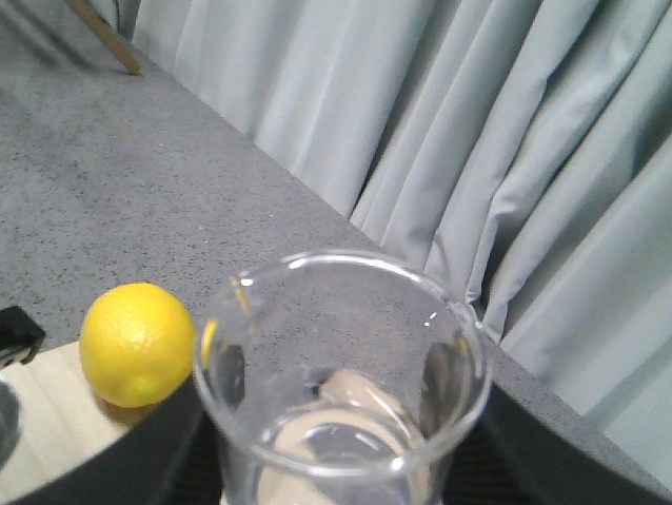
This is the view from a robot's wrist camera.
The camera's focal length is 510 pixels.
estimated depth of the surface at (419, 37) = 22.0 inches.
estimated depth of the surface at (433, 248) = 23.5 inches.
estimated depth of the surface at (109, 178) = 20.9 inches.
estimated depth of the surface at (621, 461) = 19.4 inches.
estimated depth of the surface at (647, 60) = 16.0 inches.
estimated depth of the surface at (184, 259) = 18.8 inches.
